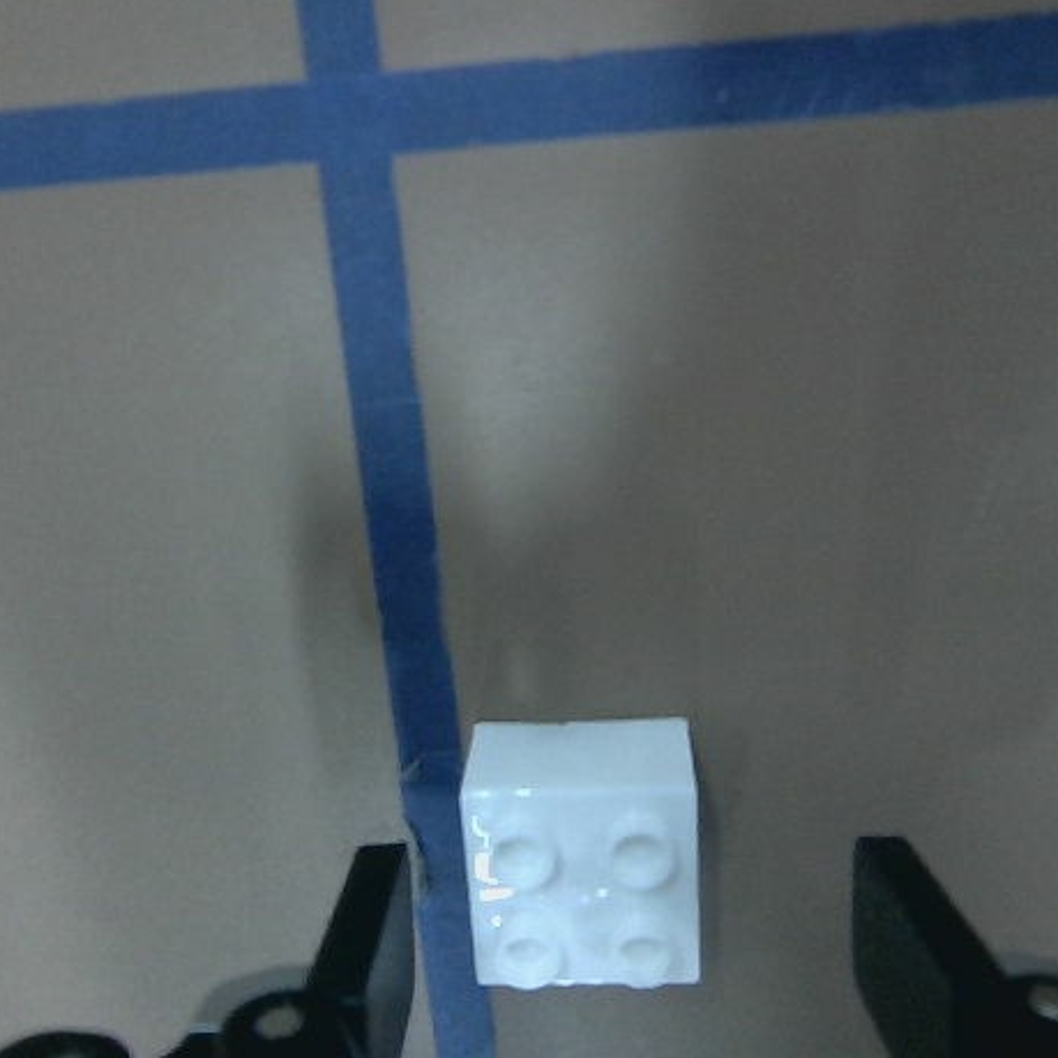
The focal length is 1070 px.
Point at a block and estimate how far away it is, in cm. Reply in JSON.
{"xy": [577, 810], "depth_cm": 14.9}
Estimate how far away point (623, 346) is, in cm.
14.7
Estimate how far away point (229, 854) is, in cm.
17.6
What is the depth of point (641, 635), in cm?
15.9
